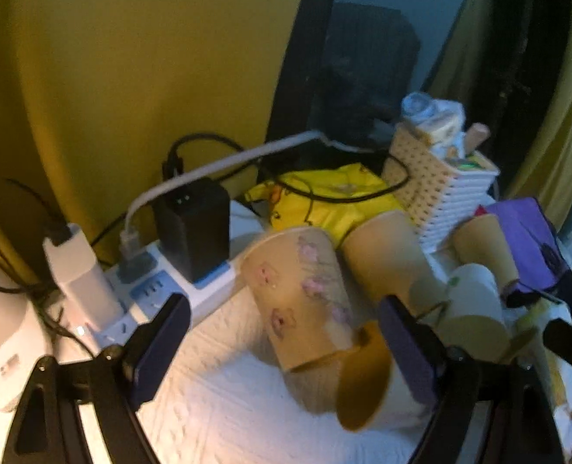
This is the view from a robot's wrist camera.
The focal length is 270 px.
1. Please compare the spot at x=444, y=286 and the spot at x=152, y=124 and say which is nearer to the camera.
Closer: the spot at x=152, y=124
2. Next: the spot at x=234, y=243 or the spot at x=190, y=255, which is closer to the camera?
The spot at x=190, y=255 sits closer.
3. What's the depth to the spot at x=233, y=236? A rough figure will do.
22 cm.
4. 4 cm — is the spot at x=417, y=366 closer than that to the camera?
no
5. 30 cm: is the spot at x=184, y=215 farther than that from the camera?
no
